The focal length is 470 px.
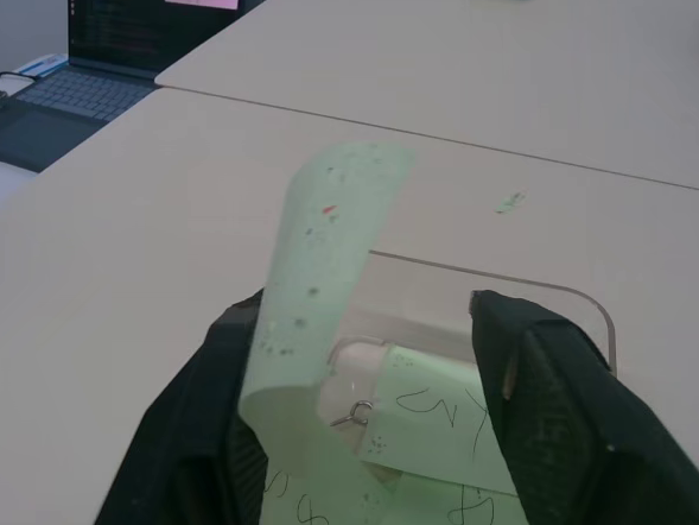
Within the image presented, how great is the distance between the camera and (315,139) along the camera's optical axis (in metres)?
0.32

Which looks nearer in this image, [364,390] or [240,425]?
[240,425]

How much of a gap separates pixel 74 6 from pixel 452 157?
0.86m

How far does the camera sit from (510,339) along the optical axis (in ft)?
0.25

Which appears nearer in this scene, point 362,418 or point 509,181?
point 362,418

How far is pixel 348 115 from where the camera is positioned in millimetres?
345

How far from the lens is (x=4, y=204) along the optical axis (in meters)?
0.28

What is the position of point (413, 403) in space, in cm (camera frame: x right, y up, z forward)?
(2.2, -5.0, 16.4)

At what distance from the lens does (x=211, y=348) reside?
0.07 m

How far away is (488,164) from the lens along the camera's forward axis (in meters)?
0.30

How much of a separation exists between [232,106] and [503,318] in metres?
0.33

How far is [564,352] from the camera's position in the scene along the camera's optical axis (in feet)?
0.22

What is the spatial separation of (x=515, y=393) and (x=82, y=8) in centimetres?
101.8

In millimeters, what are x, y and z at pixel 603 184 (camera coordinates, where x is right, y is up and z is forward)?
(151, 46, 279)

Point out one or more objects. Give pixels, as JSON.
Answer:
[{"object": "green note", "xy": [330, 245]}]

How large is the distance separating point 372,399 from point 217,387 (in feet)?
0.38

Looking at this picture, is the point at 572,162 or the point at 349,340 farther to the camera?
the point at 572,162

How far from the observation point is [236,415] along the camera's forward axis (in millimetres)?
61
